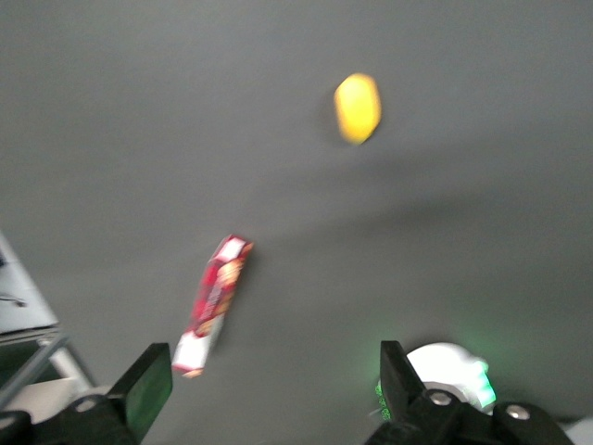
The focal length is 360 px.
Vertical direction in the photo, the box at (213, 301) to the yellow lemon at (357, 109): up.
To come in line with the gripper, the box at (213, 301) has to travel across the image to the right.
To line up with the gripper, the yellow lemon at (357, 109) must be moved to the left in this image.
